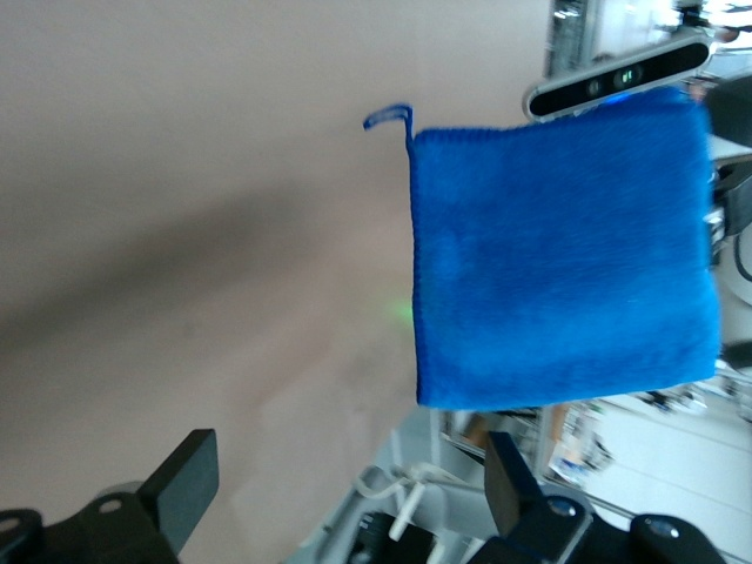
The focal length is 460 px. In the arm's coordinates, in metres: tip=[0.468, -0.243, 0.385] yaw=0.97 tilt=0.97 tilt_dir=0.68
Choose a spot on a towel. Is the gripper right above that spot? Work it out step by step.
Towel: at (564, 252)
Spot straight below the gripper: left of the picture
Offset right in the picture ≈ 0.096 m
Offset up in the picture ≈ 0.061 m
Picture right, in the arm's axes = (cos(yaw), sin(yaw)) = (cos(0.97), sin(0.97)) = (0.565, 0.825)
Picture up, in the arm's axes = (-sin(yaw), cos(yaw)) = (-0.825, 0.565)
Move = offset right · picture right + offset up · picture up = 0.096 · (0.565, 0.825) + 0.061 · (-0.825, 0.565) = (0.004, 0.114) m
New position = tip + move = (0.468, -0.243) + (0.004, 0.114) = (0.472, -0.129) m
Length of the move = √(0.004² + 0.114²) = 0.114 m
Lined up (within 0.02 m)? 0.114 ≥ 0.02, so no
